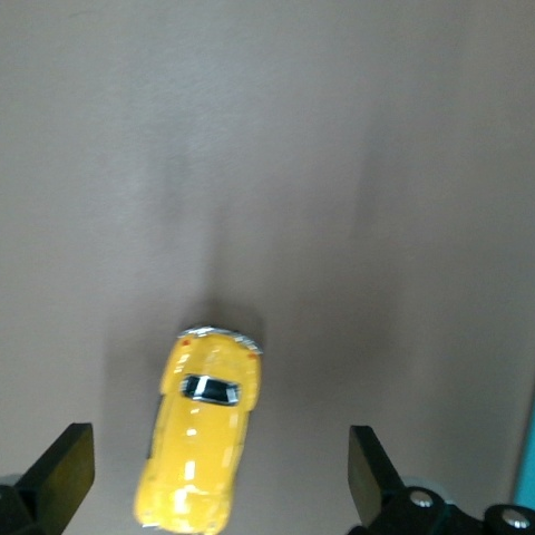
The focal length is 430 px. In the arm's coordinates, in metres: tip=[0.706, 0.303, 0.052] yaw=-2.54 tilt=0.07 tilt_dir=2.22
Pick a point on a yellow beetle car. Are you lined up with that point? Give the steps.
Yellow beetle car: pixel (210, 385)
Going straight down, the gripper lands at: (227, 396)
Offset right in the image ≈ -0.007 m
Offset up in the image ≈ 0.005 m
Image right, in the arm's axes = (cos(yaw), sin(yaw)) = (cos(-2.54), sin(-2.54)) = (-0.824, -0.566)
Image up, in the arm's axes = (-sin(yaw), cos(yaw)) = (0.566, -0.824)
Move = offset right × image right + offset up × image up = -0.007 × (-0.824, -0.566) + 0.005 × (0.566, -0.824) = (0.009, 0.000) m
Goal = tip + move = (0.706, 0.303) + (0.009, 0.000) = (0.715, 0.303) m
Length of the move = √(0.009² + 0.000²) = 0.009 m
Lined up (within 0.02 m)? 0.009 < 0.02, so yes
